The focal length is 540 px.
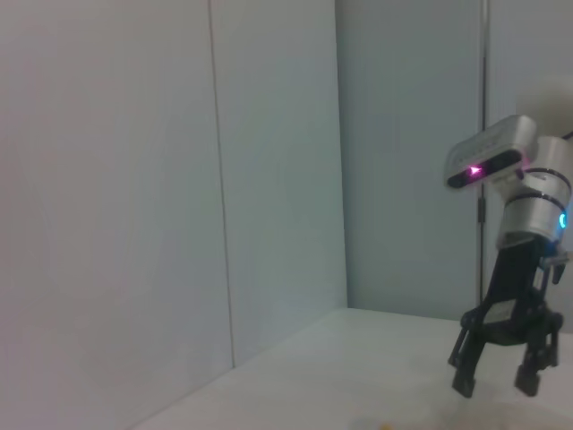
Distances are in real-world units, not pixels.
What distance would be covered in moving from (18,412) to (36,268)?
14.0cm

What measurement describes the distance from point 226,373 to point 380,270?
43.2 centimetres

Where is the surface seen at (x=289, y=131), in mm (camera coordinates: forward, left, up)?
(945, -16, 150)

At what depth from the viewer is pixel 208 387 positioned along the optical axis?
76.7cm

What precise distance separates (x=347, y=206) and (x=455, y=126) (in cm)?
26.7

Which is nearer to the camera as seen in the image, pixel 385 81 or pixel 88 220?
pixel 88 220

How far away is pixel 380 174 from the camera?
109.2cm

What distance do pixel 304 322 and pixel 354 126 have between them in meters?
0.407

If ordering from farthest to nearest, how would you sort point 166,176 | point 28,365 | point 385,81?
point 385,81 > point 166,176 > point 28,365

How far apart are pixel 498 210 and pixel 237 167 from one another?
483 mm

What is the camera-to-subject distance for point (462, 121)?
0.994 m

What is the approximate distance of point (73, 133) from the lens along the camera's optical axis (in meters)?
0.582

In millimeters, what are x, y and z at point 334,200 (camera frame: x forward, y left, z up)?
(1095, -108, 34)

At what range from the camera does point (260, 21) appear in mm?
869

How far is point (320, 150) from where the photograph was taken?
41.12 inches

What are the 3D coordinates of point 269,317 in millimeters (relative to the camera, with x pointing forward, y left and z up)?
(900, 19, -166)

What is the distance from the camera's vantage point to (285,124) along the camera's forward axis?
36.76 inches

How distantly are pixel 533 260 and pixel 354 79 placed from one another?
2.079ft

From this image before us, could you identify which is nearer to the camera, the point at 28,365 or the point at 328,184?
the point at 28,365

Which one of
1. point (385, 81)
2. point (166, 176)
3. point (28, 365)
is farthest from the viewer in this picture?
point (385, 81)

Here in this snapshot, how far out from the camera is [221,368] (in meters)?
0.803

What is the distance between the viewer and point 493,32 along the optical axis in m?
0.948

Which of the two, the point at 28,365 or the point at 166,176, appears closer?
the point at 28,365
